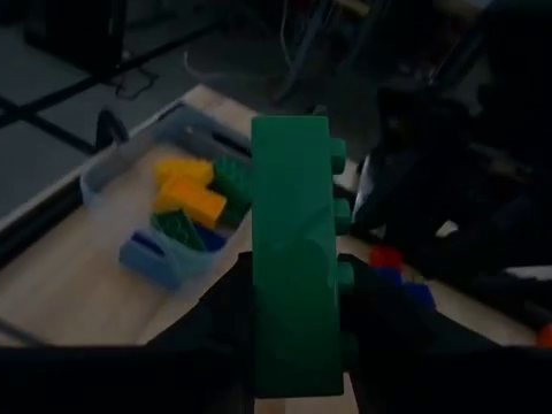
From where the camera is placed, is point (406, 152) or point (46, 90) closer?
point (406, 152)

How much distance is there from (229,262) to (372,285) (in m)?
0.330

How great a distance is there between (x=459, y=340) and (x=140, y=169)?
44.6 centimetres

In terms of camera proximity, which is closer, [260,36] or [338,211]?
[338,211]

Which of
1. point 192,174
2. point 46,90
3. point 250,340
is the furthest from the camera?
point 46,90

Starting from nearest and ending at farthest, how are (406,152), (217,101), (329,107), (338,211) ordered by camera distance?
(338,211) → (406,152) → (217,101) → (329,107)

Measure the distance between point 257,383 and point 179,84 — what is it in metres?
2.432

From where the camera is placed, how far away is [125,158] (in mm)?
436

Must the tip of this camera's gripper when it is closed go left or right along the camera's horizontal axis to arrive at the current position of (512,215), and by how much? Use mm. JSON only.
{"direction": "right", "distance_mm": 91}

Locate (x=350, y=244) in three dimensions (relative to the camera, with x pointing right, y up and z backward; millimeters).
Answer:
(98, -49, -494)

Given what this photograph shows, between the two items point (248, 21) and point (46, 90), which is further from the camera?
point (248, 21)

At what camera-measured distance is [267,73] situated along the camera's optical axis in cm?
285.7

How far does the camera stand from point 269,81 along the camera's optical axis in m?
2.773

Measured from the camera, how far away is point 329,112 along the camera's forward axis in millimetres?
2688

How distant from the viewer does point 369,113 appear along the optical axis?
292.6 centimetres

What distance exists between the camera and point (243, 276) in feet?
0.287

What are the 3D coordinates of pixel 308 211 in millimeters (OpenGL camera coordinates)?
(8, -1, -89)

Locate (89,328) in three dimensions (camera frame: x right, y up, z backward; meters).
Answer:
(-0.155, -0.101, -0.304)

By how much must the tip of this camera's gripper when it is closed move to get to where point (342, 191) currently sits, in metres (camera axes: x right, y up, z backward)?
(0.089, 0.043, -0.438)

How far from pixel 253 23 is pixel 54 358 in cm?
364.1

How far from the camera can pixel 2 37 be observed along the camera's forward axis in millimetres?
1977

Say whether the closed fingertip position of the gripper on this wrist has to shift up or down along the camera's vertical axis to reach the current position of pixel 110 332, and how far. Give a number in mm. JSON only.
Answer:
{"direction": "down", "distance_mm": 86}

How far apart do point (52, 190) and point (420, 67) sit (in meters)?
3.187

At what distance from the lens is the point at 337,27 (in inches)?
112.14

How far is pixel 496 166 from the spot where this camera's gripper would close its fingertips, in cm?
15.0

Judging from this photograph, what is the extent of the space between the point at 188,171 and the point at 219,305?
362 mm

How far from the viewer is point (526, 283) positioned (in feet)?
1.597
